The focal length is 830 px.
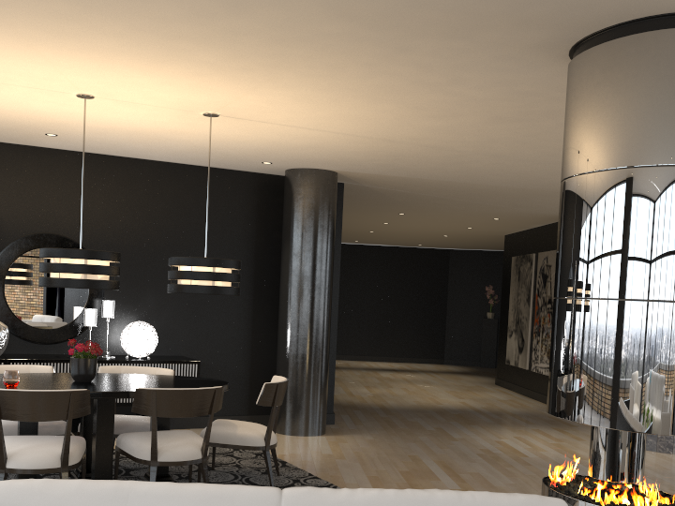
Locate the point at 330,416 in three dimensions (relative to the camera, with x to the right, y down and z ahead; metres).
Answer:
(-0.08, 1.85, 9.25)

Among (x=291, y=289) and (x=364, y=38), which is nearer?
(x=364, y=38)

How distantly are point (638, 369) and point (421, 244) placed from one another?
48.7 ft

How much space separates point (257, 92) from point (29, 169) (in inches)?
134

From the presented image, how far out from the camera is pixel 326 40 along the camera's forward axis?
4354 millimetres

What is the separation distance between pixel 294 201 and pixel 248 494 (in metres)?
6.07

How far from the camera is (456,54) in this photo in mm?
4494

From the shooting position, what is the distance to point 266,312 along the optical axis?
895cm

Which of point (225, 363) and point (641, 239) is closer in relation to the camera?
point (641, 239)

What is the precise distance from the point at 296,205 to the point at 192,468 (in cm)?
311

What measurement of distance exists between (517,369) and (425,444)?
236 inches

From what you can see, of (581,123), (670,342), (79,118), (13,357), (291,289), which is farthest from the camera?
(291,289)

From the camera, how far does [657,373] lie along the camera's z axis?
3.64 m

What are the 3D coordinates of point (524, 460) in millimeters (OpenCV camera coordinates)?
(1754, 1942, 7610)

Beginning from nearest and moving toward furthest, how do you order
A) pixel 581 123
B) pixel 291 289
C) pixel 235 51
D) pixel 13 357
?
pixel 581 123 → pixel 235 51 → pixel 13 357 → pixel 291 289

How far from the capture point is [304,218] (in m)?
8.49

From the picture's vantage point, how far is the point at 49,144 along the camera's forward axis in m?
7.84

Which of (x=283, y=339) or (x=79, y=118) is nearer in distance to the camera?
(x=79, y=118)

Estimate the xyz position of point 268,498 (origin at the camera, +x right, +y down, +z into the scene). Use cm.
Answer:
(-22, 79, 260)

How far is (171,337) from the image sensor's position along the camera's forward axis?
846 cm

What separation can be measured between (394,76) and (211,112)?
1721 millimetres

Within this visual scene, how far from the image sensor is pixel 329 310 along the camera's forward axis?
8604mm

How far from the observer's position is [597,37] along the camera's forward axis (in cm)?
405
